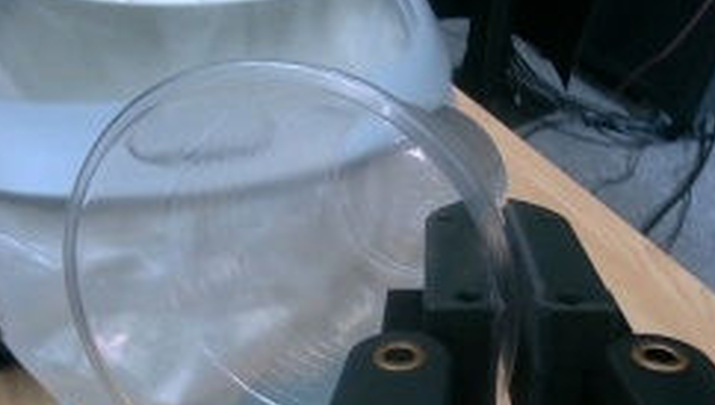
### How far apart, point to point, are pixel (536, 181) and pixel (663, 385) in m? Number only.
0.526

### Estimate how far from the lens the table at (689, 303) is. Measure in m. Number only.
0.468

### How far into the scene is pixel (456, 308), counting from the camera in m? Number only.
0.077

### If you measured straight from pixel (361, 33) to the table at (689, 303) with a ruler, what would you get in m? Number only.
0.327

### What depth would a depth sensor at the camera report for pixel (361, 33) in m? Number only.
0.346

### So how far away from us is pixel (536, 181) in this picture in m? Number only.
0.571

